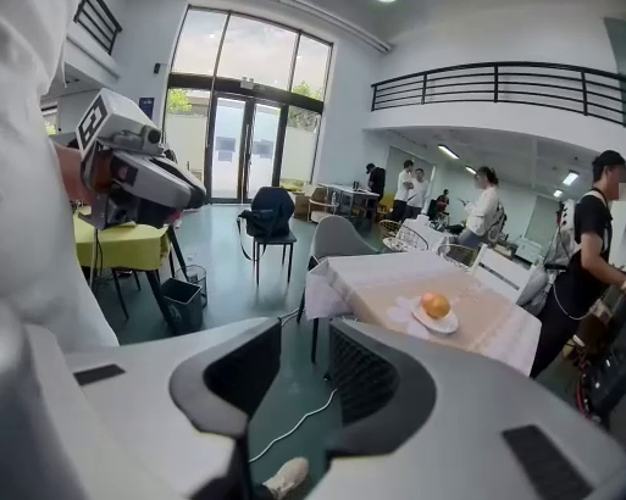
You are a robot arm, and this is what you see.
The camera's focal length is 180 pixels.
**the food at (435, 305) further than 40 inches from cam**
Nope

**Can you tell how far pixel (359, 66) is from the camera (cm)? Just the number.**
338.2

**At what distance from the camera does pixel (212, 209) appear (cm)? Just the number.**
347.0

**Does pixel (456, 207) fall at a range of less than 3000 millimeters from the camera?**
Nope

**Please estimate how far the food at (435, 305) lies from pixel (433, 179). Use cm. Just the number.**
795.2

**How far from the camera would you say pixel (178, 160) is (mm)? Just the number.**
2966

